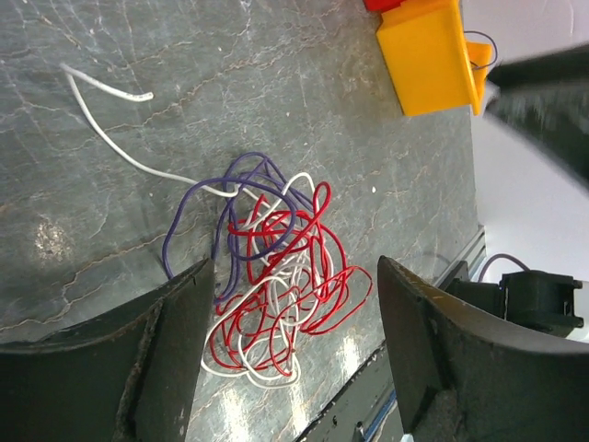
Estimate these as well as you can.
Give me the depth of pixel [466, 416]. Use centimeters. 6.9 centimeters.
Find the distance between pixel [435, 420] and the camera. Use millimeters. 82 millimeters.
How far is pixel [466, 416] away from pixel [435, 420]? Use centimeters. 1.6 centimeters.
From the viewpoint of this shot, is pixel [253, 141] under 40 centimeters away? Yes.
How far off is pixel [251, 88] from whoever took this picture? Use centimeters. 21.7 centimeters.
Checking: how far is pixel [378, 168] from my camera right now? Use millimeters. 357 millimeters.
